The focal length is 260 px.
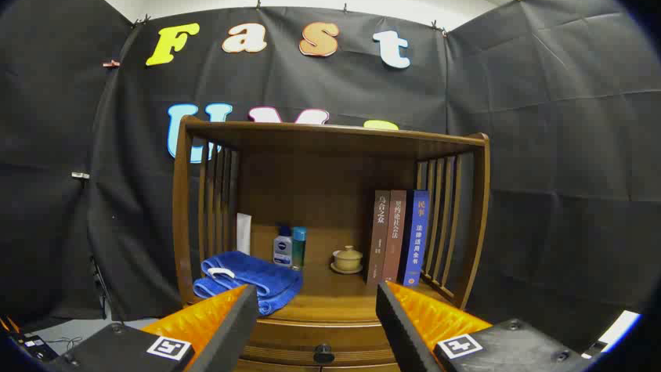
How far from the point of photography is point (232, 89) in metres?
1.091

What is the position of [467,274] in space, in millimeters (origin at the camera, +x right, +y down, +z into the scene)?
(261, 193, 412)

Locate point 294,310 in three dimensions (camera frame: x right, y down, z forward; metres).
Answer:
(-0.065, 0.274, 0.435)

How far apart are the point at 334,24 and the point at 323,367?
5.557ft

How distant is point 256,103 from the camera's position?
43.71 inches

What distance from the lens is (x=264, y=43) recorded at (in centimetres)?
113.1

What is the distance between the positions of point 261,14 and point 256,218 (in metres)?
1.328

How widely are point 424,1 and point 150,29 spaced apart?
1909 mm

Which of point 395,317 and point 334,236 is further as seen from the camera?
point 334,236

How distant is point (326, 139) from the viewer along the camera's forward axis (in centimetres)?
48.6

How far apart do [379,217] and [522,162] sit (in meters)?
0.698

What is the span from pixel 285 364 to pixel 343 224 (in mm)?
468

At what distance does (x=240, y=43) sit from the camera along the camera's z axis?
110.7cm

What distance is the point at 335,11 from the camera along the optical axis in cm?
122.6

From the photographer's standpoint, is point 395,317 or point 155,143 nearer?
point 395,317

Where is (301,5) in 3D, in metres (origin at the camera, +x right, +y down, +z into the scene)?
(-0.167, -1.290, 1.205)

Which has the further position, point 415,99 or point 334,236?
point 415,99

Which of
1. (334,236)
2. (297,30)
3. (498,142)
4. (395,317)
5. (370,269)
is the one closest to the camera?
(395,317)

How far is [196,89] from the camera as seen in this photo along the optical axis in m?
1.046

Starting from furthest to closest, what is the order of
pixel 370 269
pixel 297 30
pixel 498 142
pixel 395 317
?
1. pixel 297 30
2. pixel 498 142
3. pixel 370 269
4. pixel 395 317

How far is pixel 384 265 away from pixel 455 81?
4.002ft

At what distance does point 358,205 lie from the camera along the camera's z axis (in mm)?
741

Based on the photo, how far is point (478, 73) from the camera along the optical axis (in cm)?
105.3
